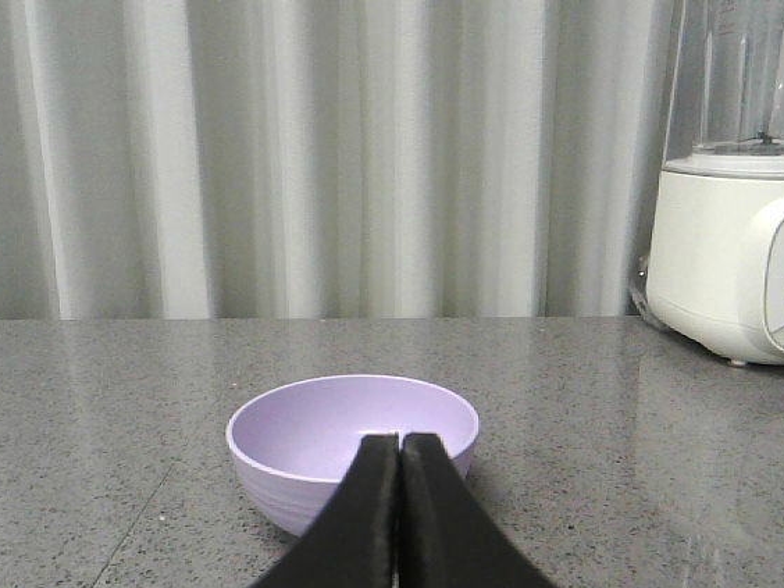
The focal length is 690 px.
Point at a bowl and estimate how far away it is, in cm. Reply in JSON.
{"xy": [294, 438], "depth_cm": 40.4}
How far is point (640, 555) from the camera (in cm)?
34.5
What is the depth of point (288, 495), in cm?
31.1
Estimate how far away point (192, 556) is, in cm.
34.5
